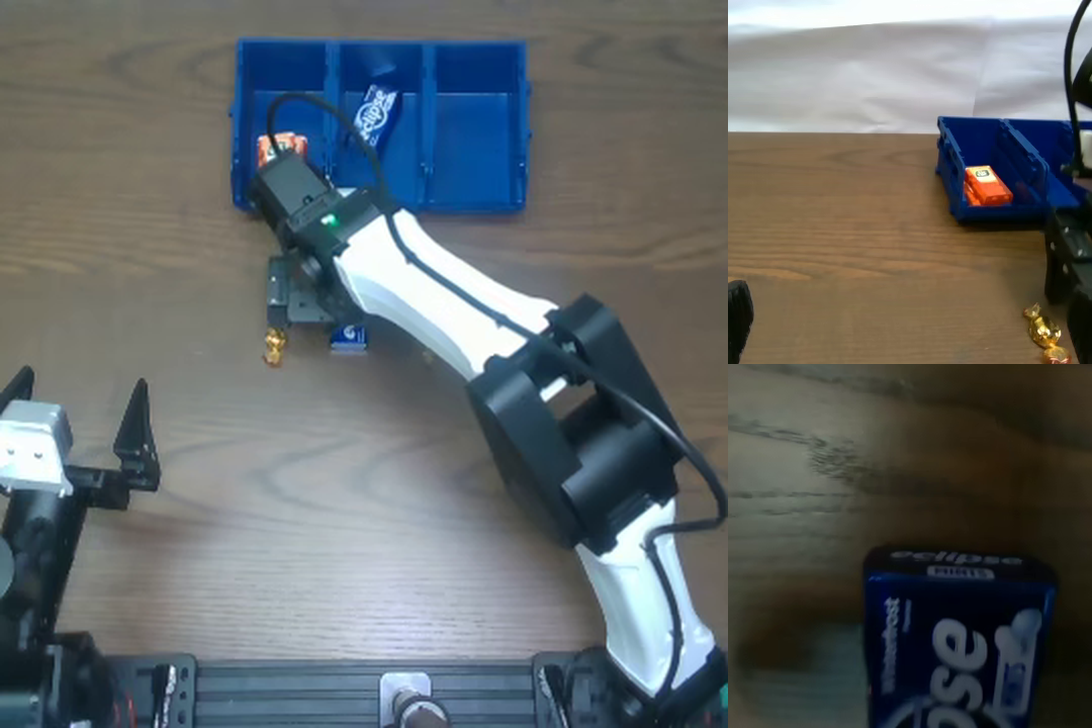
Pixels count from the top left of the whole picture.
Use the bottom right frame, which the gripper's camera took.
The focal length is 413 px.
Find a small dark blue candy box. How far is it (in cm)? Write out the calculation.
Pixel: (955, 658)
Endpoints: (866, 659), (1040, 659)
Apparent size = 1040 - 866 = 174 px
Actual size ≈ 3.5 cm
Depth = focal length × actual size / apparent size = 413 × 3.5 / 174 = 8.3 cm
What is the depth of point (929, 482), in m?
0.100
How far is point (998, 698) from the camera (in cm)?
8.3
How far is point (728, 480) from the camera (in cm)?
10.2
